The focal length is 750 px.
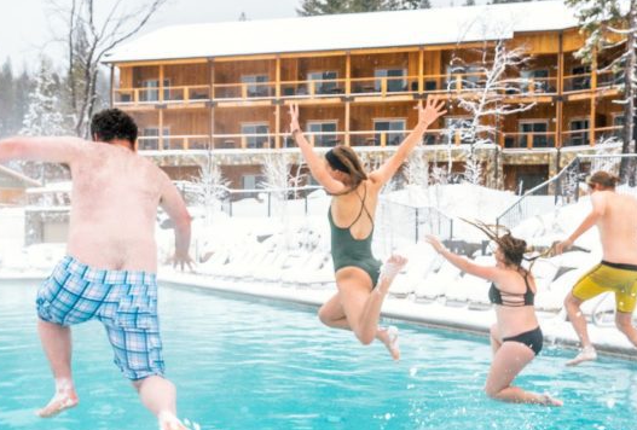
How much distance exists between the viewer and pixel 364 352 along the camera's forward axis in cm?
911

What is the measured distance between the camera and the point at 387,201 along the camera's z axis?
20393mm

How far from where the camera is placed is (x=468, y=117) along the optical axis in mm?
32746

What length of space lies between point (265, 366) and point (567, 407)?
3403 mm

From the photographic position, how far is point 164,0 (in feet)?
94.9

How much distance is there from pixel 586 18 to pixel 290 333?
1744cm

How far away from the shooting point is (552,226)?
1591 centimetres

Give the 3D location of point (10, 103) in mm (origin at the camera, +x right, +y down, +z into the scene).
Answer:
(-32152, -11651, 80681)

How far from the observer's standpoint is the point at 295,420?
5803mm

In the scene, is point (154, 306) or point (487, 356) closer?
point (154, 306)

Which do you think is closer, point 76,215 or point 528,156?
point 76,215

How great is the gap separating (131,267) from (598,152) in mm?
28333

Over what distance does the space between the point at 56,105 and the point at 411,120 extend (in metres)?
36.1

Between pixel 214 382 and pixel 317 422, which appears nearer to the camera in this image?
pixel 317 422

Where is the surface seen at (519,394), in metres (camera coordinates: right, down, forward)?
(1.45, 1.30, 5.36)

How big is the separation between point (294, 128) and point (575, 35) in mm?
30726

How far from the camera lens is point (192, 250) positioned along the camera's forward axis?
2178 cm

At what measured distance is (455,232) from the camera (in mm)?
21059

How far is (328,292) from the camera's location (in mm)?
14914

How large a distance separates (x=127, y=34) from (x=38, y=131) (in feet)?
107

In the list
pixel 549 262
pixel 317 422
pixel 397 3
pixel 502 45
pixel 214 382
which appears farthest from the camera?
pixel 397 3

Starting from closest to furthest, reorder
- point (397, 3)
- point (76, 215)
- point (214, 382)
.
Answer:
point (76, 215) → point (214, 382) → point (397, 3)

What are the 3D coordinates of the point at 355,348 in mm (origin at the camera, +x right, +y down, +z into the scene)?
(474, 1688, 9467)
